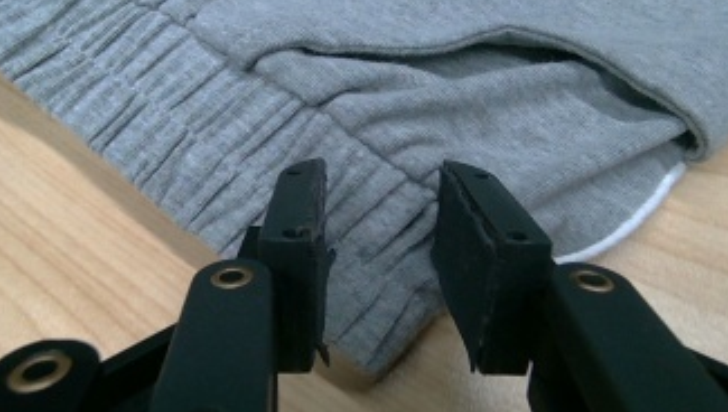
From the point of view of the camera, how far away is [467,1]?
14.2 centimetres

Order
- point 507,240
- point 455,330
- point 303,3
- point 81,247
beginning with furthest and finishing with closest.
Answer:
point 303,3 → point 81,247 → point 455,330 → point 507,240

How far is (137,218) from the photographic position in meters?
0.117

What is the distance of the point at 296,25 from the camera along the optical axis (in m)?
0.131

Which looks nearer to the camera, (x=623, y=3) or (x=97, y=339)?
(x=97, y=339)

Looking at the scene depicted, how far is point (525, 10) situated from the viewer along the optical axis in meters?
0.141

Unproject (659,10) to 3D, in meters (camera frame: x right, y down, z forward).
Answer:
(0.086, -0.058, 0.143)

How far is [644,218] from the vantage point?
112 mm

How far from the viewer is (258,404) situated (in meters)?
0.050

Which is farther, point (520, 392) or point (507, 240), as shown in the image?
point (520, 392)

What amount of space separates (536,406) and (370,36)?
0.316 ft

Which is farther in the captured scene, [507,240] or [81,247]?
[81,247]

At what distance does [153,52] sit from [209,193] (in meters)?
0.050

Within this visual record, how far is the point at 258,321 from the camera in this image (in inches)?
2.40

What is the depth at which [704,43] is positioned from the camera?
0.433ft

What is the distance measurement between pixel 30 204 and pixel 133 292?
3.9cm

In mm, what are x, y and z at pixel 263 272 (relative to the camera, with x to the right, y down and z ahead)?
(-15, 9, 70)

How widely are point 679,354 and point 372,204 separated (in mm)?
59

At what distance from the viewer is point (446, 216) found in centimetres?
9.2

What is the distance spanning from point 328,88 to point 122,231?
0.203 ft

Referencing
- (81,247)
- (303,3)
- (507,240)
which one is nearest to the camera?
(507,240)

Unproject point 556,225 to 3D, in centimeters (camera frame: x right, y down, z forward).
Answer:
(4.0, 0.4, 10.3)

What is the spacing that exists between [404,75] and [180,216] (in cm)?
6.4
